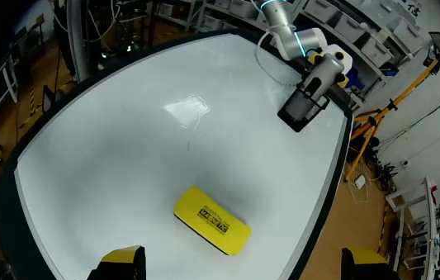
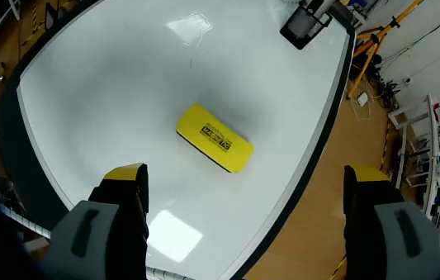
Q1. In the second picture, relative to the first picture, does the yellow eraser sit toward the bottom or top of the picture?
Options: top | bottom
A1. top

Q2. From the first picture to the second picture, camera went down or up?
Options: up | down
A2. down

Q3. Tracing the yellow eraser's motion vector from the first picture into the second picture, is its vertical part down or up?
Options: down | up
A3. up

